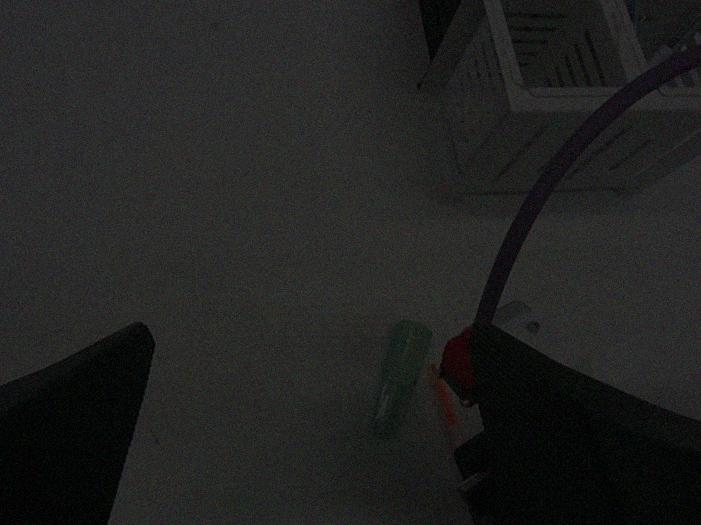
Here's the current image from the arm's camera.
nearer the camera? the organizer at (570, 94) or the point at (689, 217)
the organizer at (570, 94)

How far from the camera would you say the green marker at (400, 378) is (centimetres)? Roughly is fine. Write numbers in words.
thirty-eight centimetres

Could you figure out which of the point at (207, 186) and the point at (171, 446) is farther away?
the point at (207, 186)

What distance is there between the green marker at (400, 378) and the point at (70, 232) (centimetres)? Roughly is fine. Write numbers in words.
twenty-six centimetres

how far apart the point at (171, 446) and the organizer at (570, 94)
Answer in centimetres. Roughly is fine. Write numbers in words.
thirty-four centimetres

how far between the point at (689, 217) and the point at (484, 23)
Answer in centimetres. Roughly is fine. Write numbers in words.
twenty-eight centimetres

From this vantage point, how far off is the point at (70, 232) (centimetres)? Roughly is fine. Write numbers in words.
thirty-eight centimetres

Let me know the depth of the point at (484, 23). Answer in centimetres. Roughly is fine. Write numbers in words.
thirty-five centimetres

